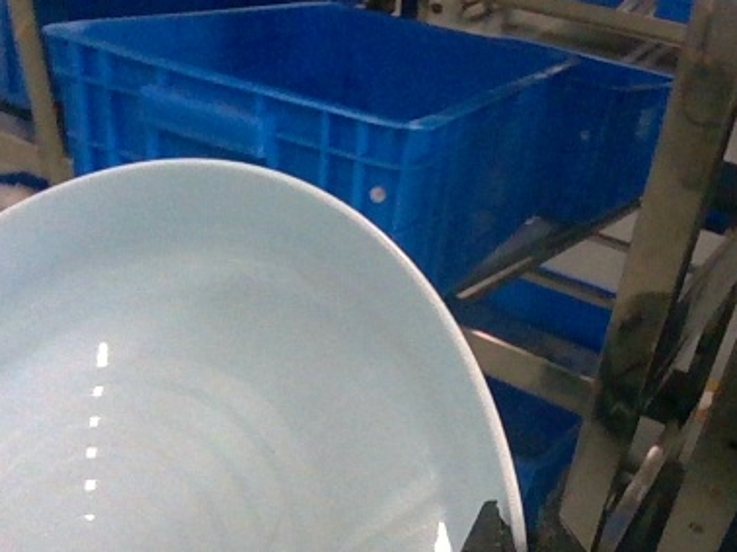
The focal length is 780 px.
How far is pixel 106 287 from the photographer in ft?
0.557

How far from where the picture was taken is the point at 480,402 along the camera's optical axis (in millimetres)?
100

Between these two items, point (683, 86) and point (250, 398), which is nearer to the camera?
point (250, 398)

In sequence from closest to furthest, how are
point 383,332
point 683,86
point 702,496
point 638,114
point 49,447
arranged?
point 383,332 < point 49,447 < point 683,86 < point 702,496 < point 638,114

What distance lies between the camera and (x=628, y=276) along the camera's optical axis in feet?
1.818

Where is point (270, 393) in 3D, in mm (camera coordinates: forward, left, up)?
(145, 18, -22)

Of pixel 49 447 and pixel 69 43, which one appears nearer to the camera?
pixel 49 447

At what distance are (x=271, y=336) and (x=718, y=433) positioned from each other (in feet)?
1.709

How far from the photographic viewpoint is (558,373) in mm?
657

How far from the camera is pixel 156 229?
16.3cm

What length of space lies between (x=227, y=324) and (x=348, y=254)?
3.5cm

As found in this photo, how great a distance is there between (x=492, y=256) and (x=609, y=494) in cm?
29.9

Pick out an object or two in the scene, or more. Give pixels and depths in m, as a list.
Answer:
- white plate [139, 508]: 0.148 m

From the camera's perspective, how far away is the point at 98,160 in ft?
2.313

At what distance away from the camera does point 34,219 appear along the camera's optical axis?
0.548ft

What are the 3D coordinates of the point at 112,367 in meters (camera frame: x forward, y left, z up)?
(0.165, 0.053, -0.019)

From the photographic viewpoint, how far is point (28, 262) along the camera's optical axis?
0.171m

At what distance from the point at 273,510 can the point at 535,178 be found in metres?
0.763
